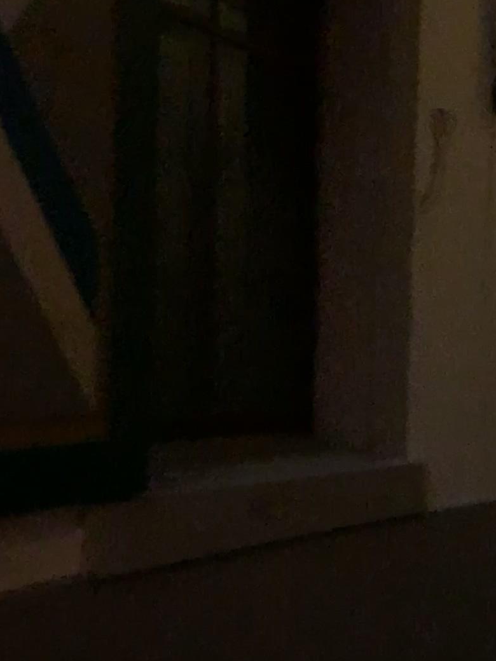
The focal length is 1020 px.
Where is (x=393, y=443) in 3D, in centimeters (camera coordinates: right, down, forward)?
(38, 30, 273)

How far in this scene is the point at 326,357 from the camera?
8.95 feet

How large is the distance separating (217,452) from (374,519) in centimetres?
52

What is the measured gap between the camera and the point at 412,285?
2843 millimetres

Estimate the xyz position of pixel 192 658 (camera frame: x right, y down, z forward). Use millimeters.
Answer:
(-108, 635, 1992)

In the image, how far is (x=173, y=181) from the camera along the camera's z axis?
234 cm

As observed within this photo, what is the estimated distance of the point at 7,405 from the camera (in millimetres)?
1586

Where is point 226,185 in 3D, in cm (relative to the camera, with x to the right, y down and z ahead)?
(-5, -36, 255)

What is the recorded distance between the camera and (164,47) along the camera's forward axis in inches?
91.0

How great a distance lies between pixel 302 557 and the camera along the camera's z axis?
7.64 ft

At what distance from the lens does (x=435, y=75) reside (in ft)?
9.73

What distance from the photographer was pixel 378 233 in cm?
273

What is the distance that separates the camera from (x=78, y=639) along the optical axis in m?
1.73
